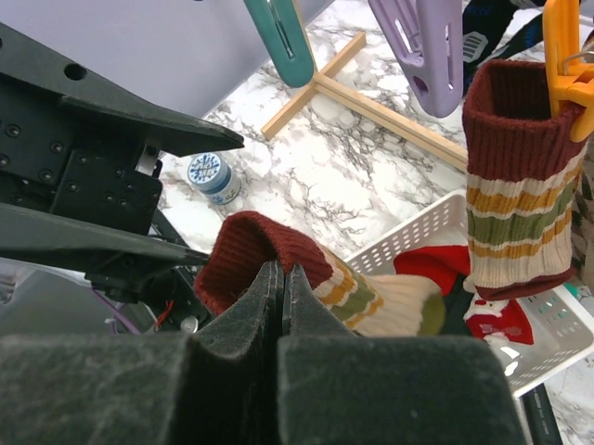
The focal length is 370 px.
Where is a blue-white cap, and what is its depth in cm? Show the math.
Pixel: (212, 177)
Edge pixels: (195, 186), (222, 159)
Apparent size = sqrt((222 - 195)**2 + (186 - 159)**2) = 38 px
Physical size ~ 6.1 cm
Depth = focal length * physical size / apparent size = 370 * 6.1 / 38 = 59.4 cm
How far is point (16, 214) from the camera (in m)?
0.148
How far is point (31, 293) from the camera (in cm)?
68.5
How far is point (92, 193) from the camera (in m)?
0.189
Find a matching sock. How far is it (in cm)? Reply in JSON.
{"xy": [520, 185], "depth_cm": 17.4}
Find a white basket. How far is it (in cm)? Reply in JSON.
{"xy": [418, 241], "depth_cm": 49.0}
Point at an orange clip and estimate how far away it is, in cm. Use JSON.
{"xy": [571, 65], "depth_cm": 13.1}
